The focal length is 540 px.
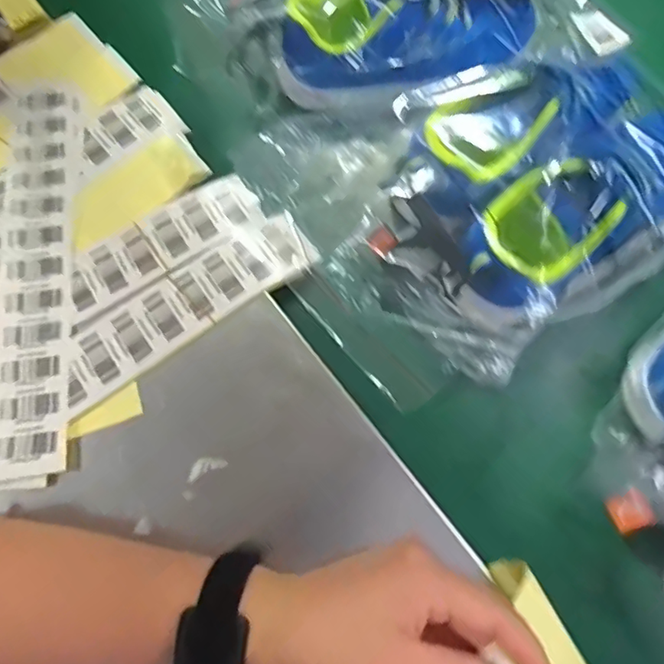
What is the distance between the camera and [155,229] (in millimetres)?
404

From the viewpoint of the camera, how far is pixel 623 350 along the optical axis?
1.352ft

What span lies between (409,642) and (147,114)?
1.363 feet

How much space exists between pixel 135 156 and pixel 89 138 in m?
0.041

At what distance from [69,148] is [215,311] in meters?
0.188

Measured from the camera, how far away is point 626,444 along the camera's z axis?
36.9cm

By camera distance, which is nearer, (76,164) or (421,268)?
(421,268)

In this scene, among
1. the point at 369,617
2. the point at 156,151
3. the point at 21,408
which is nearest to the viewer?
the point at 369,617

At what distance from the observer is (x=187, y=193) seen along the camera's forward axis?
410 millimetres

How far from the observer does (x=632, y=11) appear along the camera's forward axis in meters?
0.972

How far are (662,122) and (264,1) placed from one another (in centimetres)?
31.7

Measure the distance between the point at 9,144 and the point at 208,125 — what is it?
169 mm

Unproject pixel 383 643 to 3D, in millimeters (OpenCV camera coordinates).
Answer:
(25, 149, 281)

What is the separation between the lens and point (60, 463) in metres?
0.361

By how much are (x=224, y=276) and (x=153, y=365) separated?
0.079 m

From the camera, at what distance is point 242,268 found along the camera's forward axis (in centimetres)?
39.2

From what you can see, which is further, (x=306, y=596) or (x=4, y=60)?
(x=4, y=60)

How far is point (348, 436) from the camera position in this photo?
1.839ft

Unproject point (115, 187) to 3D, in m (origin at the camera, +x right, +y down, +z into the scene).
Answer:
(-0.168, -0.114, 0.408)

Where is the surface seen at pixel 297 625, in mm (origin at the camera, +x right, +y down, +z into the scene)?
(-17, 143, 287)

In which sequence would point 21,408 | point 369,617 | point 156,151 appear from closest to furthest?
point 369,617 → point 21,408 → point 156,151

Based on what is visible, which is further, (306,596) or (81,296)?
(81,296)

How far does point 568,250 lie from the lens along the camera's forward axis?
1.158 ft
